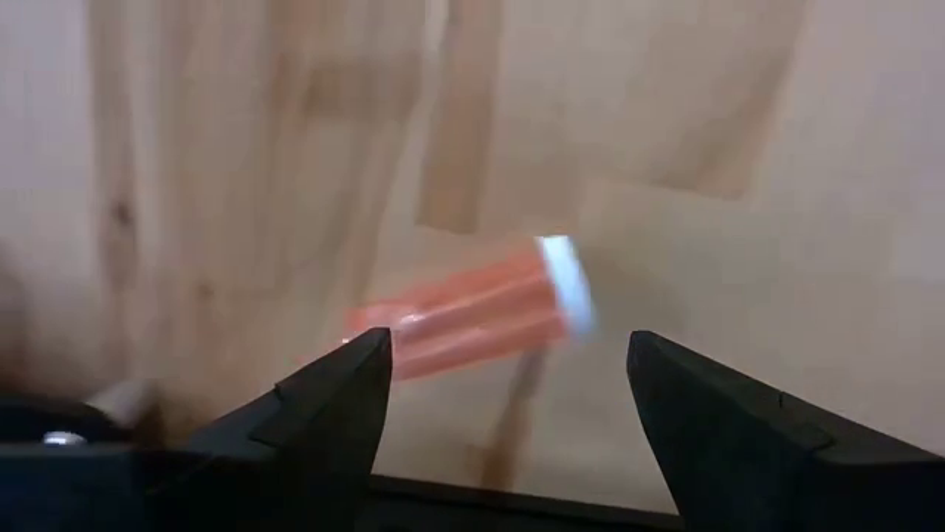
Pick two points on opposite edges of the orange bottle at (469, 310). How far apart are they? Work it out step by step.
Actual size ~ 2.8 cm
Opposite edges: (458, 273), (484, 359)
Size in the image = sqrt((484 - 458)**2 + (359 - 273)**2) = 90 px
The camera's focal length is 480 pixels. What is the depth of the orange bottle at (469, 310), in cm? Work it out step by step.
Distance = focal length * actual size / size in the image = 480 * 2.8 / 90 = 14.9 cm
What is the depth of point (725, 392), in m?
0.07
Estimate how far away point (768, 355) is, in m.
0.16
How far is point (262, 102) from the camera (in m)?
0.13
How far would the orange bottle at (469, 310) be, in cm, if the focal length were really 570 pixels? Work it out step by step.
Distance = focal length * actual size / size in the image = 570 * 2.8 / 90 = 17.7 cm
